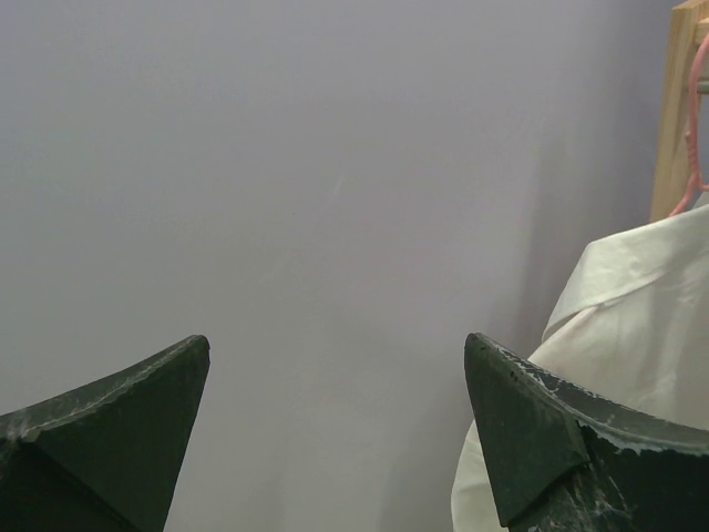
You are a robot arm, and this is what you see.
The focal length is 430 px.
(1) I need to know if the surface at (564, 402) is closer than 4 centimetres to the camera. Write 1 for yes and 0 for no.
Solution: 0
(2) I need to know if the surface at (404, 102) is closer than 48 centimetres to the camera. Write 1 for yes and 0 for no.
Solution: 1
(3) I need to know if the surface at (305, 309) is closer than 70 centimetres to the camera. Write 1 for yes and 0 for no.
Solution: 1
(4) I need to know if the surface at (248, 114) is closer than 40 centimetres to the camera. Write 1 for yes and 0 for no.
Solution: 1
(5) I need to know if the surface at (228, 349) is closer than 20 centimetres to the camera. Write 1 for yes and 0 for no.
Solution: 0
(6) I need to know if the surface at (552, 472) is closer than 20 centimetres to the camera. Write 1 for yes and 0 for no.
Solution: 1
